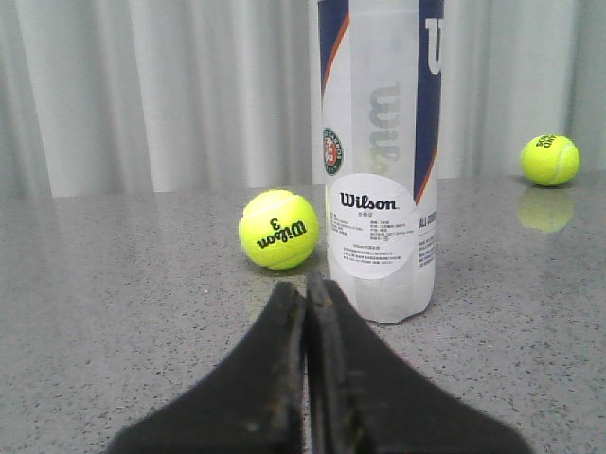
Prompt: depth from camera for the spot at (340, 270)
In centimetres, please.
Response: 31.1 cm.

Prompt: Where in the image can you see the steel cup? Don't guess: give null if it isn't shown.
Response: null

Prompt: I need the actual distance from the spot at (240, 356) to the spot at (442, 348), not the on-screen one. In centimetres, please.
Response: 23.3 cm.

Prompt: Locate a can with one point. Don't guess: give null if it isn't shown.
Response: (379, 160)

